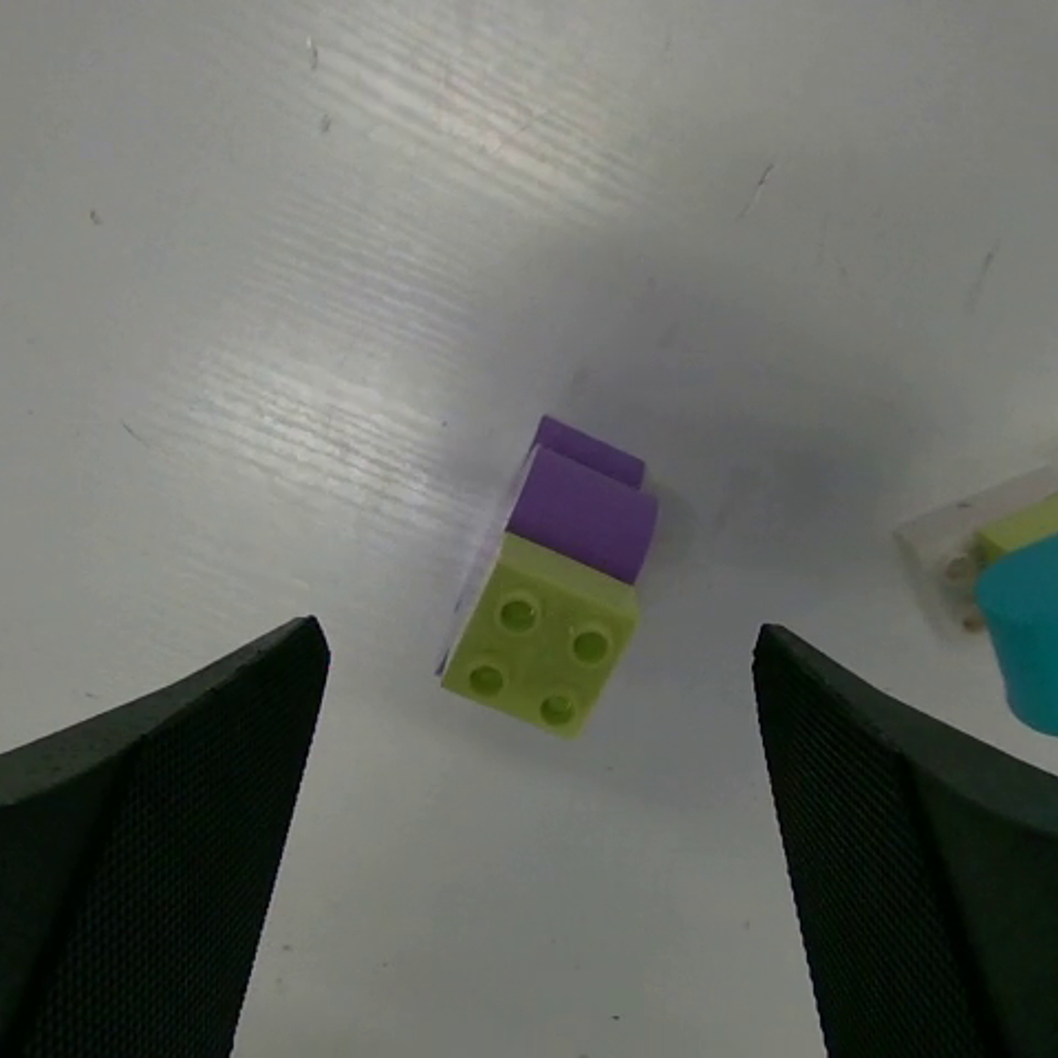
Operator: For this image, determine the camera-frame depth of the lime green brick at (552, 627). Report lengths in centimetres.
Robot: approx. 17.9 cm
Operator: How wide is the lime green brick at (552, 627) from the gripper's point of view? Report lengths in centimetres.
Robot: approx. 3.1 cm
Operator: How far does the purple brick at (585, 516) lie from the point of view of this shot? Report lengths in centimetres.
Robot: approx. 19.5 cm
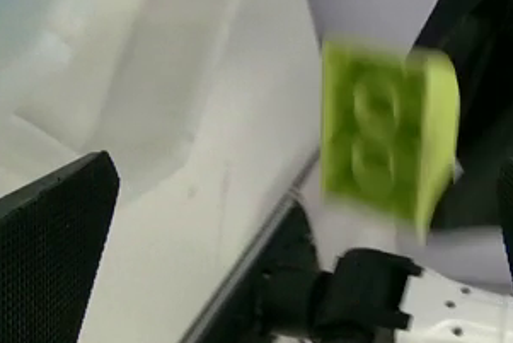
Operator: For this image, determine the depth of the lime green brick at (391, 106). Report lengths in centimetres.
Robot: approx. 16.6 cm
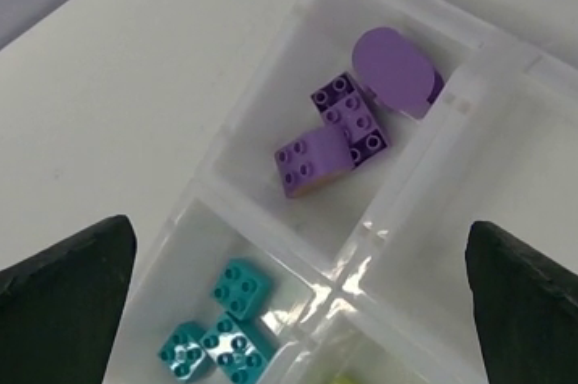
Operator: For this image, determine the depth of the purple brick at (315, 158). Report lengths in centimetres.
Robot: approx. 41.9 cm
